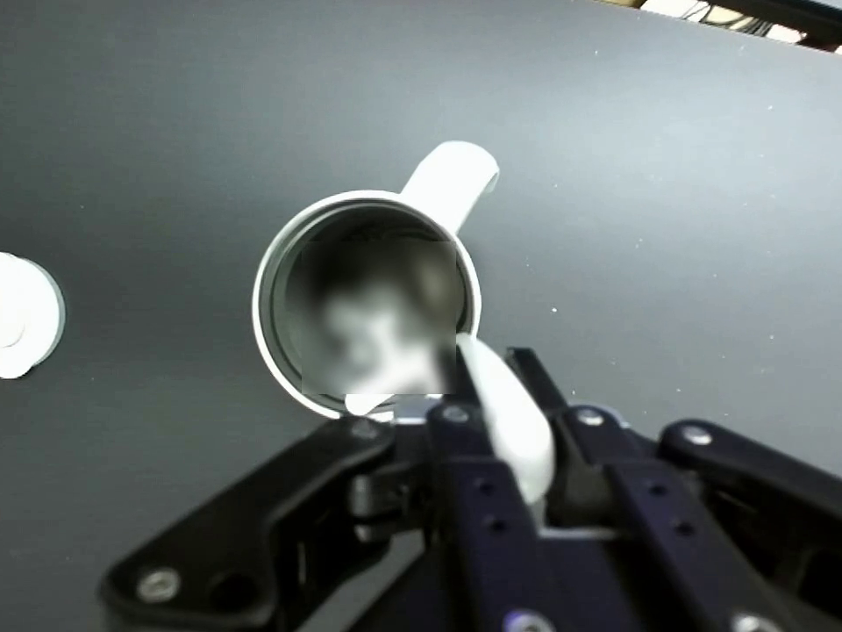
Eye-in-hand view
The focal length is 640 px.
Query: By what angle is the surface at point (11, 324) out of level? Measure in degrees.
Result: 3 degrees
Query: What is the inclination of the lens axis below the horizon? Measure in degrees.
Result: 86 degrees
